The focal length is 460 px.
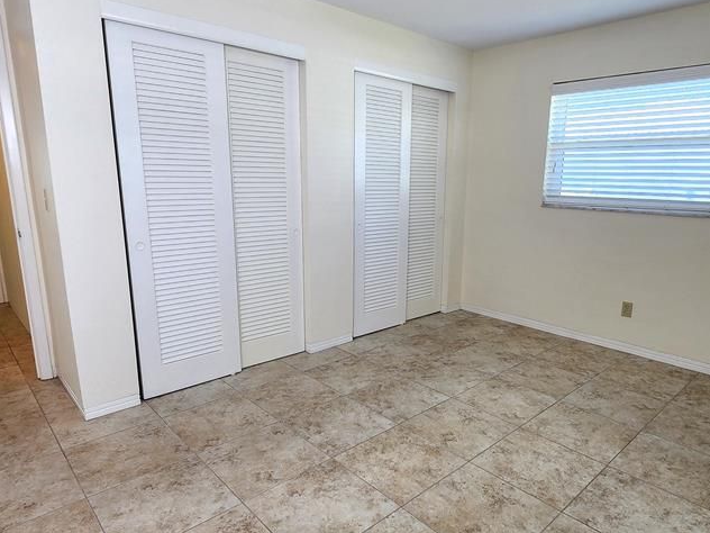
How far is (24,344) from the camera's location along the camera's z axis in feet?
11.9

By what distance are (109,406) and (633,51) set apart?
4.09m

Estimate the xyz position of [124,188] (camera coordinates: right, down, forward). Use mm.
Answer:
(-1212, -407, 2515)

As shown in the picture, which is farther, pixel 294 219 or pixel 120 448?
pixel 294 219

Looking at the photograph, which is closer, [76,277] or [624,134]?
[76,277]

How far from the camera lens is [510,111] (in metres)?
3.98

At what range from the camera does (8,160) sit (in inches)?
112

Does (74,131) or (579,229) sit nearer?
(74,131)

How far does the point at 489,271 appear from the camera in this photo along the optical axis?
4.34 m

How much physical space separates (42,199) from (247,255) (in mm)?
1137

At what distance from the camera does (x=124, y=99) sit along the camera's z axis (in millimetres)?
2459

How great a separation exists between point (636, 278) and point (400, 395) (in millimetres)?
2035

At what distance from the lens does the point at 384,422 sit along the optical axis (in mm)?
2496

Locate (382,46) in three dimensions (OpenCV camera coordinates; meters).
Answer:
(0.22, -1.63, 3.49)

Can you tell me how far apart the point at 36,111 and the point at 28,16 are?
425 mm

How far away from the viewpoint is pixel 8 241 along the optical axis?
3940 mm

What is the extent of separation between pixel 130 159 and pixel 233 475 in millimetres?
1687

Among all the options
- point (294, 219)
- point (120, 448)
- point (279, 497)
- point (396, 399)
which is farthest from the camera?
point (294, 219)

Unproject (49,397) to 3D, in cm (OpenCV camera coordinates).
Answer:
(-180, 78, 279)

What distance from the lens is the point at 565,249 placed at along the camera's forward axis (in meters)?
3.73

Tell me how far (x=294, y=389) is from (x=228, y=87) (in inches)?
74.1

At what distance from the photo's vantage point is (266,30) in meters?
2.89

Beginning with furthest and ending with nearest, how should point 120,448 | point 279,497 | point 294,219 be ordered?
point 294,219
point 120,448
point 279,497
